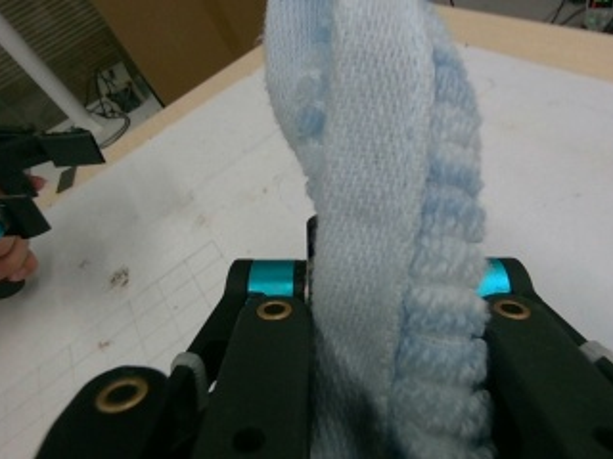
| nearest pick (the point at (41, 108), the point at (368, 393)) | point at (368, 393) |
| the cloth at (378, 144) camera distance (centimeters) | 6.6 |
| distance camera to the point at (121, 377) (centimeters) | 5.9 |
